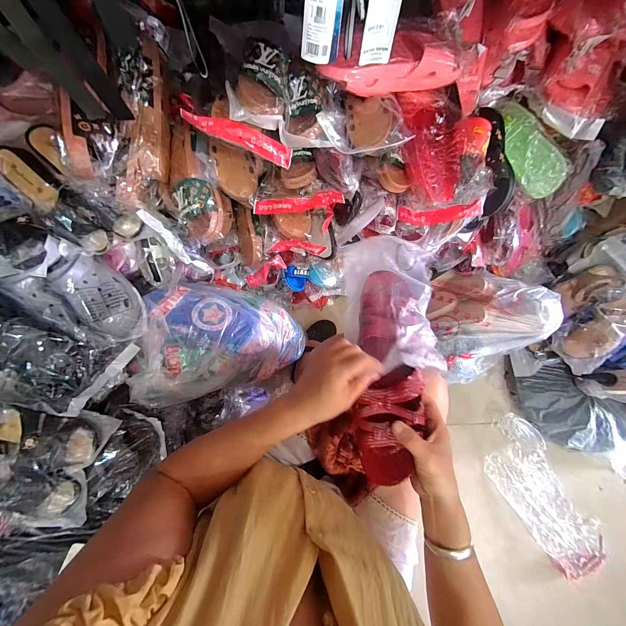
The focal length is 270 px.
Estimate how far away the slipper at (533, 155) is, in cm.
72.6
